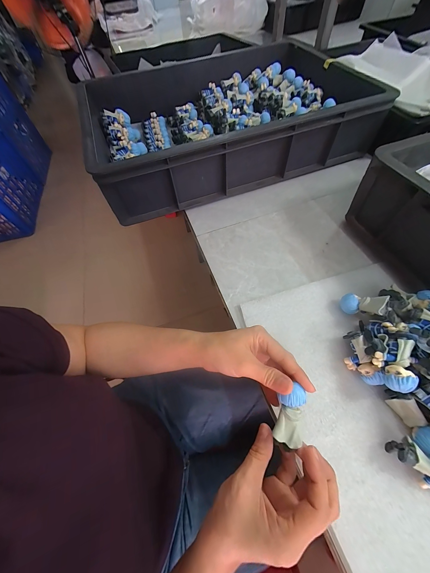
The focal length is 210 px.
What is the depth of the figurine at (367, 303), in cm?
29.3
